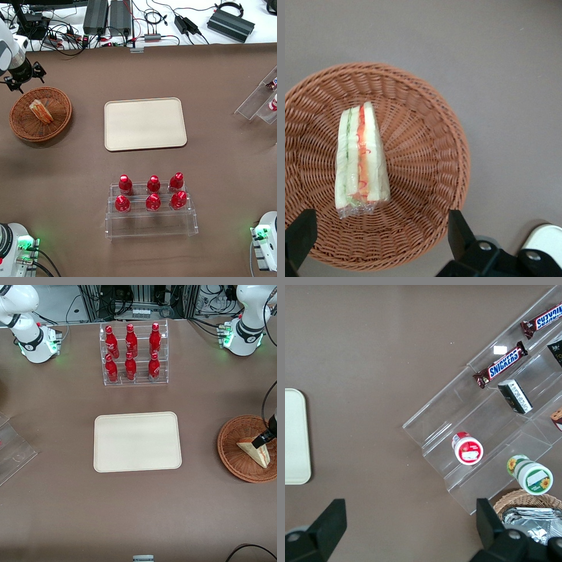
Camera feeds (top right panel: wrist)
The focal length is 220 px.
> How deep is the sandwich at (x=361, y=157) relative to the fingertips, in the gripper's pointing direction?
10.2 centimeters in the pointing direction.
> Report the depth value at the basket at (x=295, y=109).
Maybe 31.0 centimeters.
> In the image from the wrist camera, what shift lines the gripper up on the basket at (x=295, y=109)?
Move 13.3 centimeters left and 7.1 centimeters up.
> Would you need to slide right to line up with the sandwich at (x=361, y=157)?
No
